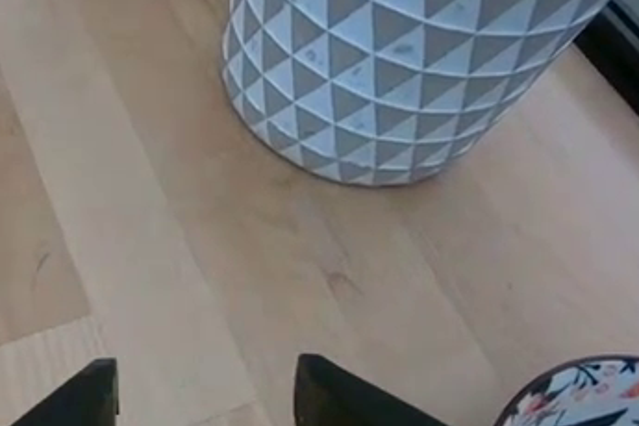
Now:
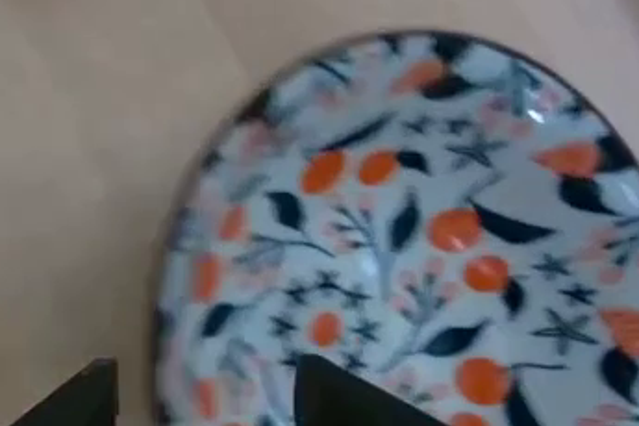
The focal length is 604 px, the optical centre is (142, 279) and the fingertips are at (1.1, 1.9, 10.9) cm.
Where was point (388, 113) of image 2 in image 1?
[620, 410]
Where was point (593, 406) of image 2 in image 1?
out of view
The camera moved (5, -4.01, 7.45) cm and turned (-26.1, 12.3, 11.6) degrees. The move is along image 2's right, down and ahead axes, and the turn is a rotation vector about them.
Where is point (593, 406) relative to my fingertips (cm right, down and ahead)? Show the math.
Match in image 1: out of view, so can't triangulate
Estimated depth ~ 13.8 cm
Right of the camera = (x - centre x) * depth / focal length = (593 - 142) * 13.8 / 604 = 10.3 cm
Down from the camera = (y - centre y) * depth / focal length = (406 - 279) * 13.8 / 604 = 2.9 cm
Offset = (right, down, depth) - fingertips = (10.3, 2.9, 13.8) - (1.1, 1.9, 10.9) = (9.2, 1.0, 2.9) cm
Is that point where the fingertips would close? no
